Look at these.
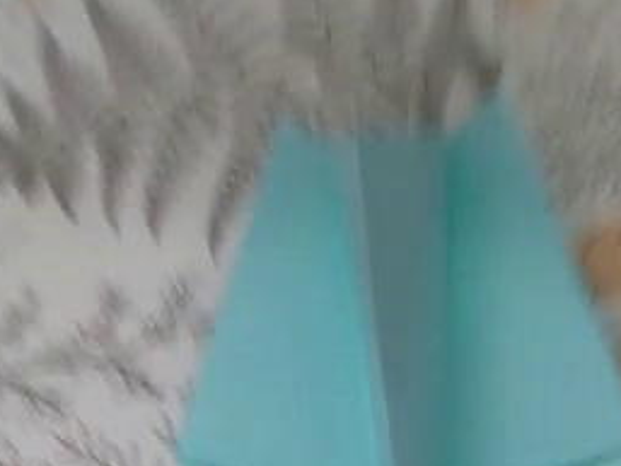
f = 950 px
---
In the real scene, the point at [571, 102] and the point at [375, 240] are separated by 0.068 m, point to point.
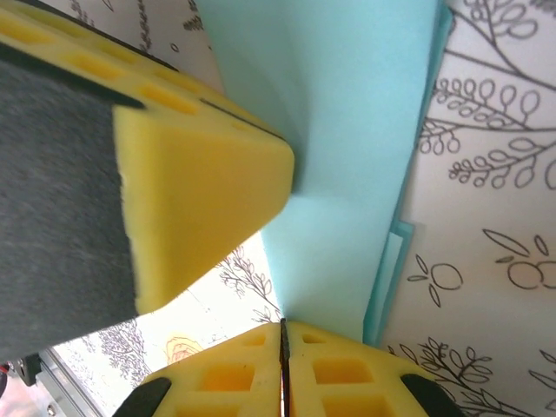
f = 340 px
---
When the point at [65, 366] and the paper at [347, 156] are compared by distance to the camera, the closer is the paper at [347, 156].
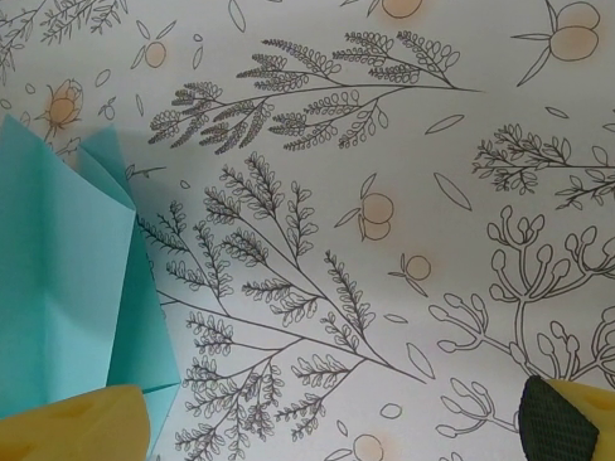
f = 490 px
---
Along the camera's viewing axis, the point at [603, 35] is 0.116 m out.
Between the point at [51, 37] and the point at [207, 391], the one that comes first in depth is the point at [207, 391].
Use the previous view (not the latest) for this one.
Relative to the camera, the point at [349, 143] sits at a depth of 0.068 m.
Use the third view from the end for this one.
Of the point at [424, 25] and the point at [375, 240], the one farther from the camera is the point at [424, 25].
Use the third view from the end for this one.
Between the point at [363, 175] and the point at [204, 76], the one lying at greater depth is the point at [204, 76].
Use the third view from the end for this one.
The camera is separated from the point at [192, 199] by 0.264 m.
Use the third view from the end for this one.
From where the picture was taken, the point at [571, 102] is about 0.252 m away.
